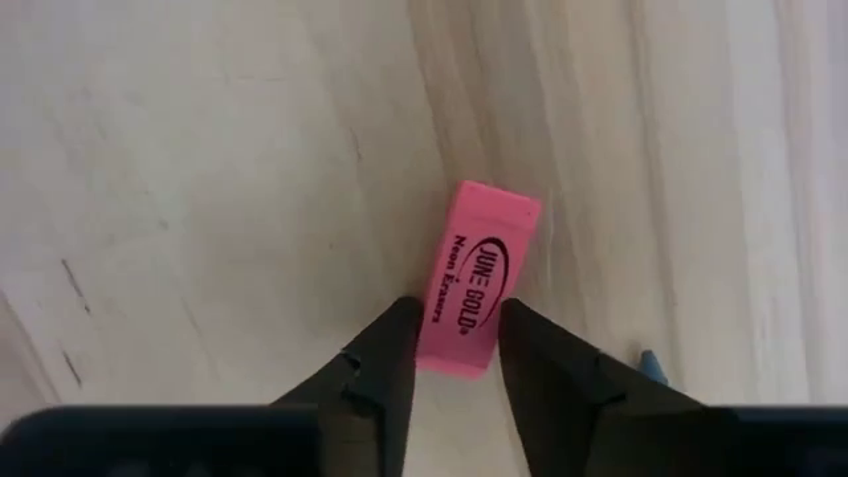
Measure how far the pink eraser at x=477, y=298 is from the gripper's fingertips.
about 0.022m

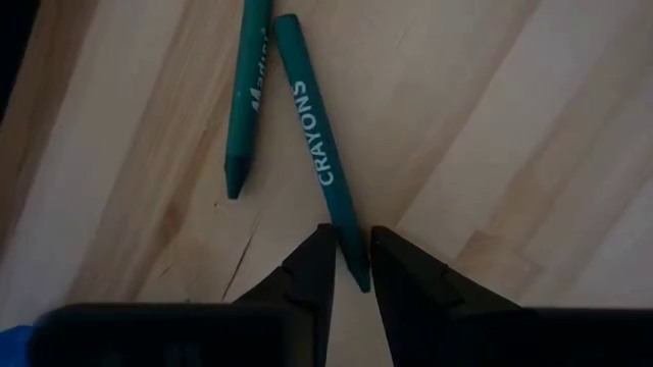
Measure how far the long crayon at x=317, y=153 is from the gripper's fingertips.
about 0.034m

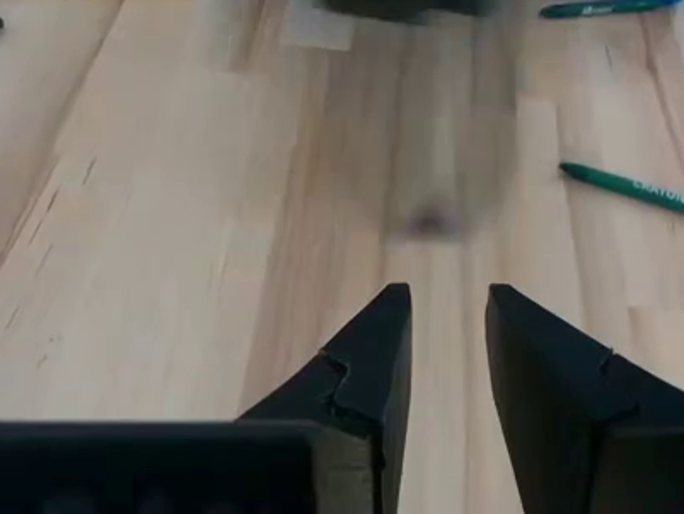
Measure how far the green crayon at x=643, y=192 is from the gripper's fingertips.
about 0.213m

